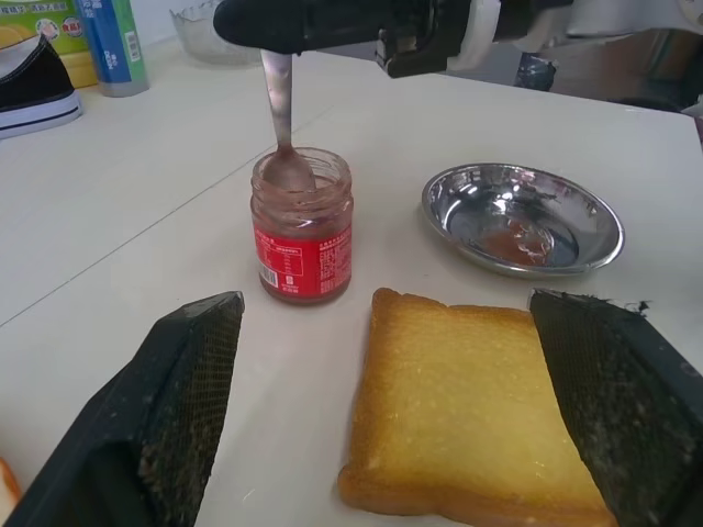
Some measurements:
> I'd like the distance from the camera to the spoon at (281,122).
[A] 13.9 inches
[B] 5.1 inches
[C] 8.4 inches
C
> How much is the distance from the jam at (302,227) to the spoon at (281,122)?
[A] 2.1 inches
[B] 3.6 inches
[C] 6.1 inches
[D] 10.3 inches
A
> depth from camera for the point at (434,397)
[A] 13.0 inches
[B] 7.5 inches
B
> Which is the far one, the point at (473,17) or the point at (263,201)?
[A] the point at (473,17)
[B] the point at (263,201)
B
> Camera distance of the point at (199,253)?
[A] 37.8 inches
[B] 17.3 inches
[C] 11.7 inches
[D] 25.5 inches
C
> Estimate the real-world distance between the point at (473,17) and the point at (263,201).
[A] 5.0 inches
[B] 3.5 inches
A
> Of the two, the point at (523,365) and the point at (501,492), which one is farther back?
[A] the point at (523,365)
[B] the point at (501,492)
A
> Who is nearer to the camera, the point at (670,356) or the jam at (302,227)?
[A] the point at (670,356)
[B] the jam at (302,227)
A
